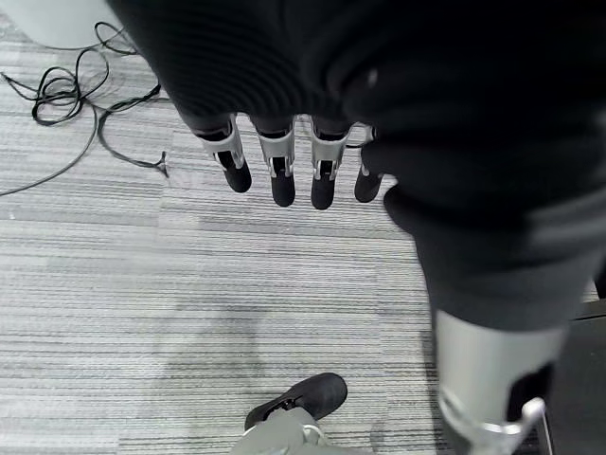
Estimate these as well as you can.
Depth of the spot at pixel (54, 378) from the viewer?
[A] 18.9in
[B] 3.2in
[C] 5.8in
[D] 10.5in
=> [A] 18.9in
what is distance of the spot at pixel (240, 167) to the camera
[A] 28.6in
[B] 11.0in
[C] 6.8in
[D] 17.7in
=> [C] 6.8in
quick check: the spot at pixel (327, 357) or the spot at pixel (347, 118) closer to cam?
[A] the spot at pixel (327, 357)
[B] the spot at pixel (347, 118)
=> [B] the spot at pixel (347, 118)
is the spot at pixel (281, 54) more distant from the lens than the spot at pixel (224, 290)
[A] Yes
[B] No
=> [B] No
